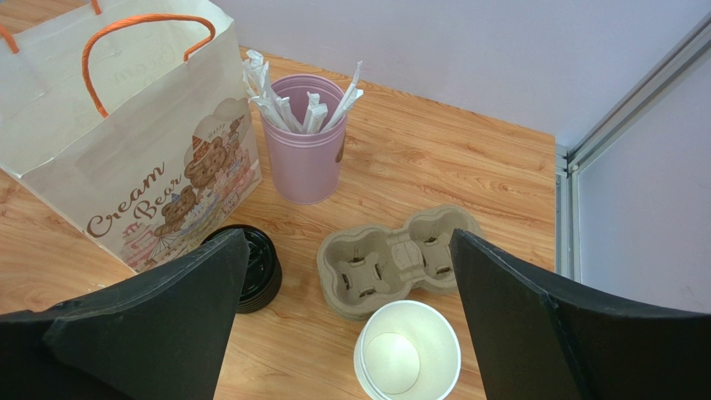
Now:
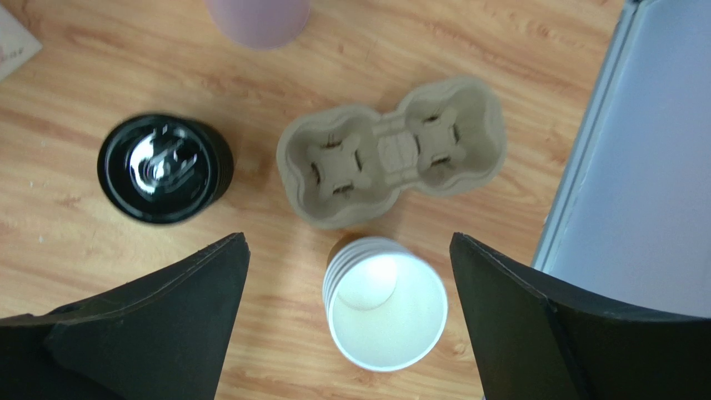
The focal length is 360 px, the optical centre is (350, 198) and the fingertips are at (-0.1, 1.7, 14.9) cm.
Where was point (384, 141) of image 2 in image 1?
[395, 247]
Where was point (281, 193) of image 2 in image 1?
[317, 304]
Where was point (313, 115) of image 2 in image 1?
[343, 231]
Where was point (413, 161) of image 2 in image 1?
[419, 261]
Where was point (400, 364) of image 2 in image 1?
out of view
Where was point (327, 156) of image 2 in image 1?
[354, 268]
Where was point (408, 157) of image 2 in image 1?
[415, 258]
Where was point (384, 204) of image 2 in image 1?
[400, 293]
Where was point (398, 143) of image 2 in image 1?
[406, 248]
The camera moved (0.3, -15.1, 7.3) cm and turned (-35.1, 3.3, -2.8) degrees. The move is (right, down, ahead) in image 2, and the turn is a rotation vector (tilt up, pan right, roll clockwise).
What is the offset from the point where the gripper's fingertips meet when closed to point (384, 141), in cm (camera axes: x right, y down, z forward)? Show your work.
Match in image 1: (395, 247)
Lens distortion: small
Corrected for the turn = (395, 247) rotated by (35.1, -3.3, 2.8) degrees = (381, 14)
Parallax in y = 14 − 141 = -127 px
Pixels from centre = 14 − 198 = -184 px
Depth = (focal length × move down − pixels from centre × move ahead) / parallax = (360 × (-15.1) − (-184) × 7.3) / (-127) = (-5436 − (-1343.2)) / (-127) = -4092.8 / (-127) = 32.2 cm
Right of the camera = (x − centre x) × depth / focal length = (384 − 350) × 32.2 / 360 = 3.0 cm
Down from the camera = (y − centre y) × depth / focal length = (141 − 198) × 32.2 / 360 = -5.1 cm
Offset = (right, down, depth) − fingertips = (3.0, -5.1, 32.2) − (-0.1, 1.7, 14.9) = (3.1, -6.8, 17.3) cm
Between the fingers? no
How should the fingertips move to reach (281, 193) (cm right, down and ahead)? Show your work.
Match in image 1: (317, 304)
Lens distortion: small
Corrected for the turn = (317, 304) rotated by (35.1, -3.3, 2.8) degrees = (295, 74)
Parallax in y = 74 − 193 = -119 px
Pixels from centre = 74 − 198 = -124 px
Depth = (focal length × move down − pixels from centre × move ahead) / parallax = (360 × (-15.1) − (-124) × 7.3) / (-119) = (-5436 − (-905.2)) / (-119) = -4530.8 / (-119) = 38.1 cm
Right of the camera = (x − centre x) × depth / focal length = (281 − 350) × 38.1 / 360 = -7.3 cm
Down from the camera = (y − centre y) × depth / focal length = (193 − 198) × 38.1 / 360 = -0.5 cm
Offset = (right, down, depth) − fingertips = (-7.3, -0.5, 38.1) − (-0.1, 1.7, 14.9) = (-7.2, -2.2, 23.2) cm
Between the fingers? no
